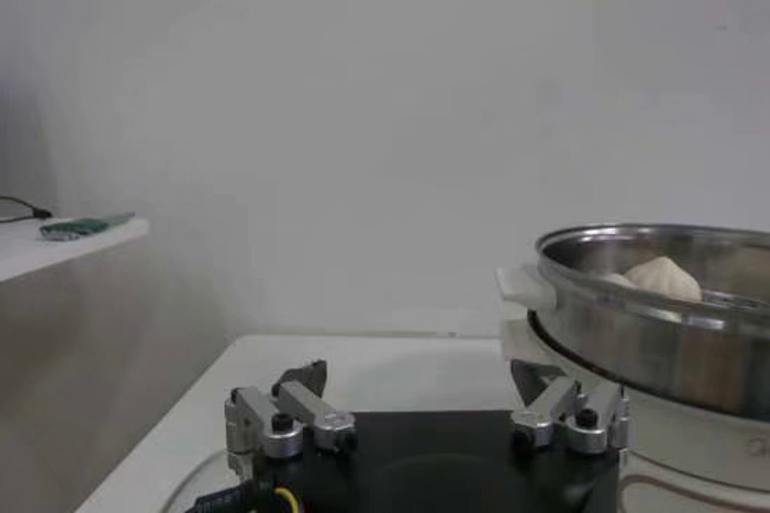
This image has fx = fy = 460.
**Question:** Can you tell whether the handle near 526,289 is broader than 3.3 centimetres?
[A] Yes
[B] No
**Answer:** [A]

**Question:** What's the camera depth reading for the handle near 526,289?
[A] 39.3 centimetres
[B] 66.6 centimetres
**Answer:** [A]

